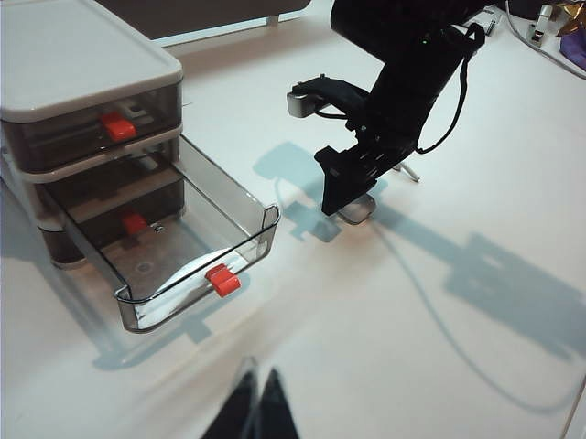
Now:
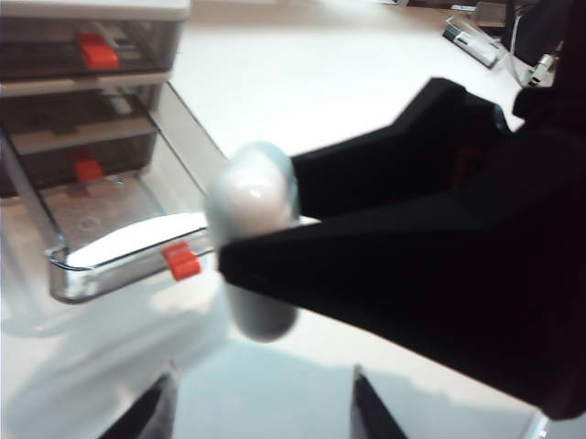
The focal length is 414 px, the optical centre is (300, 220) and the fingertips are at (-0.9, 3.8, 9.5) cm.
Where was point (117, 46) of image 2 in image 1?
[134, 114]
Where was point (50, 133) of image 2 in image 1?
[97, 200]
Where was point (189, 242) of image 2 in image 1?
[226, 263]
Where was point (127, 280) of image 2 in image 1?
[184, 304]
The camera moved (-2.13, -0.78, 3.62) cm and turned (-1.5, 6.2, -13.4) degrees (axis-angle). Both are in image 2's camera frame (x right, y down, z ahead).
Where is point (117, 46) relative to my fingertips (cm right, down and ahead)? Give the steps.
Same point in image 1: (134, 114)
Lens distortion: small
Without the rotation = (134, 114) rotated by (1.5, -6.2, 13.4) degrees = (111, 54)
Parallax in y = 54 − 46 = 8 px, too small to triangulate
Depth by eye ≈ 26.2 cm
Right of the camera = (x − centre x) × depth ÷ focal length = (117 − 300) × 26.2 ÷ 414 = -11.6 cm
Down from the camera = (y − centre y) × depth ÷ focal length = (46 − 220) × 26.2 ÷ 414 = -11.0 cm
Offset = (right, down, depth) − fingertips = (-11.6, -11.0, 26.2) − (-0.9, 3.8, 9.5) = (-10.7, -14.8, 16.7) cm
Between the fingers? no
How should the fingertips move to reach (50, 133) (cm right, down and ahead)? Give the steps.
Same point in image 1: (97, 200)
Lens distortion: small
Without the rotation = (97, 200) rotated by (1.5, -6.2, 13.4) degrees = (50, 133)
Parallax in x = 50 − 50 = 0 px, too small to triangulate
Depth by eye ≈ 28.7 cm
Right of the camera = (x − centre x) × depth ÷ focal length = (50 − 300) × 28.7 ÷ 414 = -17.3 cm
Down from the camera = (y − centre y) × depth ÷ focal length = (133 − 220) × 28.7 ÷ 414 = -6.0 cm
Offset = (right, down, depth) − fingertips = (-17.3, -6.0, 28.7) − (-0.9, 3.8, 9.5) = (-16.4, -9.8, 19.2) cm
Between the fingers? no
